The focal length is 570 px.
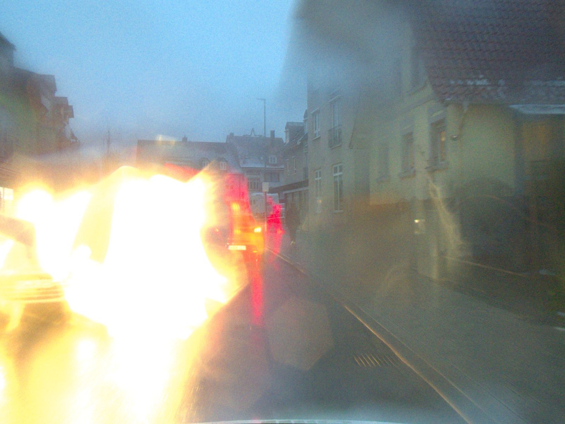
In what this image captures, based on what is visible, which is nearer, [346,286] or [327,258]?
[346,286]

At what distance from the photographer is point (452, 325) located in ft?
23.8

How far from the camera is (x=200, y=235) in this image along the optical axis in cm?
1562

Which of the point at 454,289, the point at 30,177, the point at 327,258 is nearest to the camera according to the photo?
the point at 454,289

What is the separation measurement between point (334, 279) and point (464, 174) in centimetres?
459

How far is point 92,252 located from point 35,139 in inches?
1064

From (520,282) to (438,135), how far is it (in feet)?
26.9

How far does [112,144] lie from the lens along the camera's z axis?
156 ft

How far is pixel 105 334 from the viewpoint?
8.57m

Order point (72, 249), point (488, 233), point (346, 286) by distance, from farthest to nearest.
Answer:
point (488, 233)
point (346, 286)
point (72, 249)

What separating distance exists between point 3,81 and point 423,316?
24714 mm

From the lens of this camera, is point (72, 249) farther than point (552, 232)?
Yes

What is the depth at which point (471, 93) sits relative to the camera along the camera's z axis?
13917 millimetres

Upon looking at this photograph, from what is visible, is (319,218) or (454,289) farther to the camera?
(319,218)

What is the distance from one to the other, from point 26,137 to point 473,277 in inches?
1074

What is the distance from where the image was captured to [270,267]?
15.7 metres

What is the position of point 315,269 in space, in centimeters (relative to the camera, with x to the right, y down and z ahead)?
(81, 137, 1427)

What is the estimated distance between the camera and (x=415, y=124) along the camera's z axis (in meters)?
17.2

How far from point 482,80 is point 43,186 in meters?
27.0

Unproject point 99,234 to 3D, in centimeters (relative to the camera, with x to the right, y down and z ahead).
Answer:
(-303, 36, 942)

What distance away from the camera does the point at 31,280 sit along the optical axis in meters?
8.21

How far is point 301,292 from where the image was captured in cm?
1086

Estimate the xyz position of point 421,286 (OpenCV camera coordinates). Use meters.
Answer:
(2.59, 1.32, 10.67)
